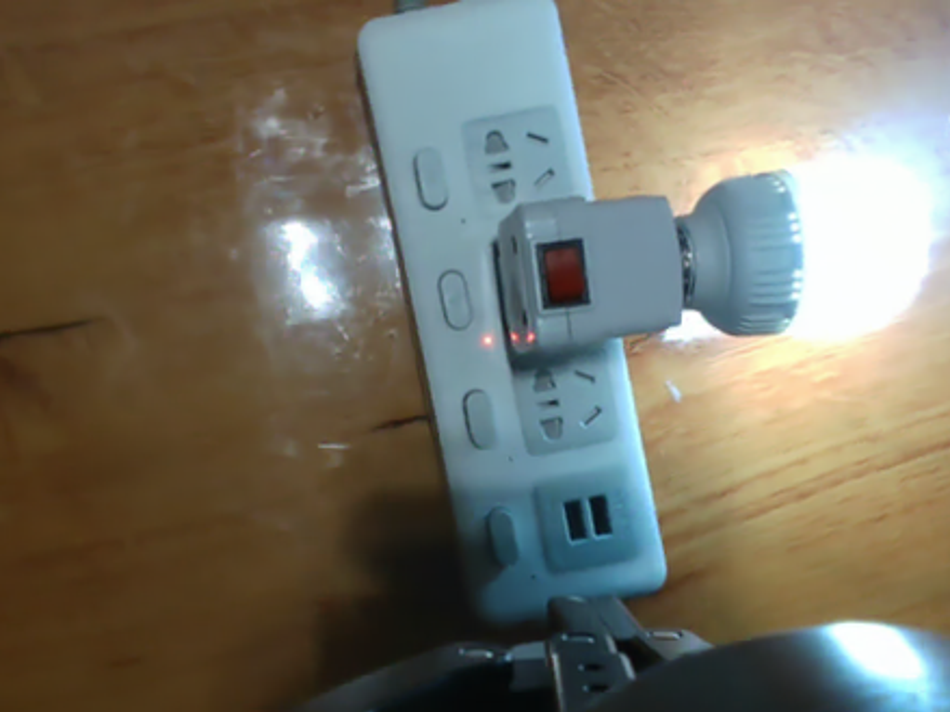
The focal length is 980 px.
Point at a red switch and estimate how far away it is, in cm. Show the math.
Location: (565, 271)
Edges: (560, 244), (568, 306)
Apparent span = √((568 − 560)² + (306 − 244)²) = 63 px
Physical span ≈ 1.8 cm
Distance from the camera = focal length × physical span / apparent span = 980 × 1.8 / 63 = 28.0 cm
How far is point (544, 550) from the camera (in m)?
0.342
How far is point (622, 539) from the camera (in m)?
0.344
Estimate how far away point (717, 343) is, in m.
0.375
